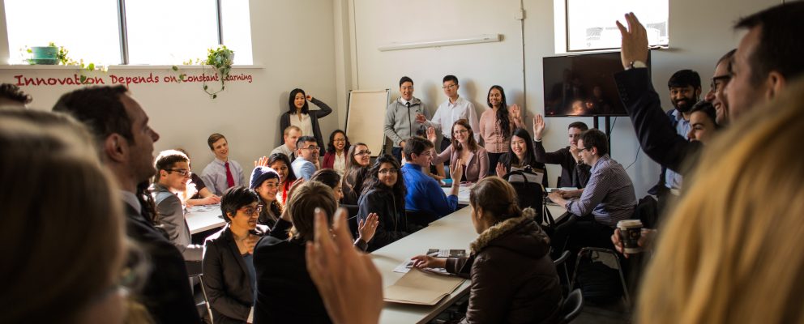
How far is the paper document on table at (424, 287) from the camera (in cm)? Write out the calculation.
Edges: (384, 300), (465, 279)
True size ≈ 38.3 cm
Size in the image = √((465 − 384)² + (300 − 279)²) = 84 px
Focal length ≈ 620 px
Depth = focal length × true size / size in the image = 620 × 38.3 / 84 = 282.7 cm
